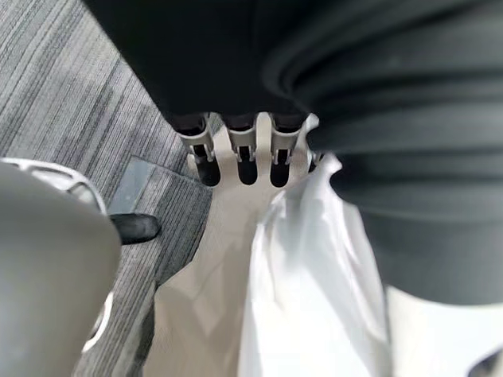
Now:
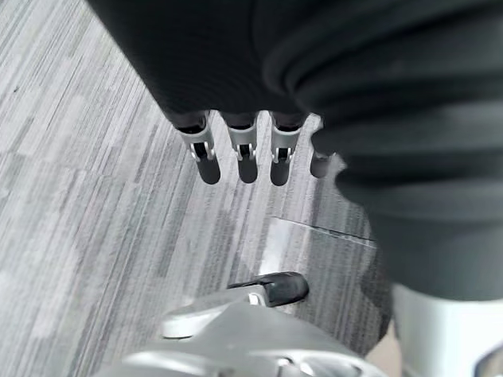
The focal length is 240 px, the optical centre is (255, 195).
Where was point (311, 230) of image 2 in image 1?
[175, 175]
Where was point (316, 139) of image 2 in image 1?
on the gripper
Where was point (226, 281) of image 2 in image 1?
hidden
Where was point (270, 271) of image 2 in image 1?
[121, 211]
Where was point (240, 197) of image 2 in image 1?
[95, 127]
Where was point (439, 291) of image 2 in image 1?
on the gripper
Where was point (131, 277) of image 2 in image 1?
out of view
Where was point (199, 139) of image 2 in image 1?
on the gripper
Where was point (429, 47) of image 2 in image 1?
on the gripper
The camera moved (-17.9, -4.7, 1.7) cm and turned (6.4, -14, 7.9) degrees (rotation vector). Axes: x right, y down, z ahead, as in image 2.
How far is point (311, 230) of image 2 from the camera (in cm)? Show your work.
Match in image 1: (175, 175)
Lens distortion: small
Corrected for the turn = (175, 175) rotated by (-6.4, 14, -7.9) degrees = (236, 209)
Parallax in x = 236 - 311 = -75 px
Pixels from centre = 236 - 255 = -19 px
Depth = (focal length * move right - pixels from centre * move ahead) / parallax = (240 * (-17.9) - (-19) * 1.7) / (-75) = (-4296 - (-32.3)) / (-75) = -4263.7 / (-75) = 56.8 cm
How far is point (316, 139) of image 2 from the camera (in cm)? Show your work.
Match in image 1: it moves with the camera, so can't triangulate
Depth by eye: about 7.4 cm
